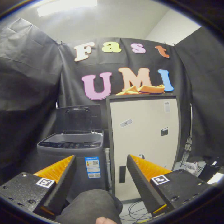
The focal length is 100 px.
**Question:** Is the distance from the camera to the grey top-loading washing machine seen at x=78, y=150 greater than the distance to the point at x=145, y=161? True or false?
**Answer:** true

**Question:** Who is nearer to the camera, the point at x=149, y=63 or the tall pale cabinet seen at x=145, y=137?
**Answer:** The tall pale cabinet seen at x=145, y=137 is closer to the camera.

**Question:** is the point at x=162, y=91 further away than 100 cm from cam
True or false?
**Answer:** false

